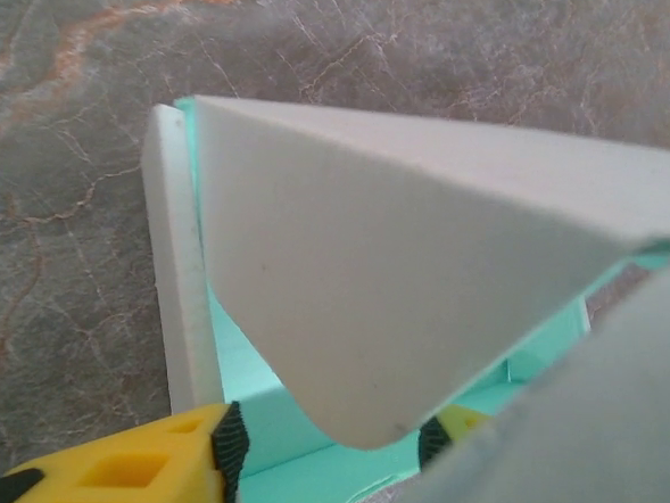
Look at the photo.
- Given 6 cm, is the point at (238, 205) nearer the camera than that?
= no
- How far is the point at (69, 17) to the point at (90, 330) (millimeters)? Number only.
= 94
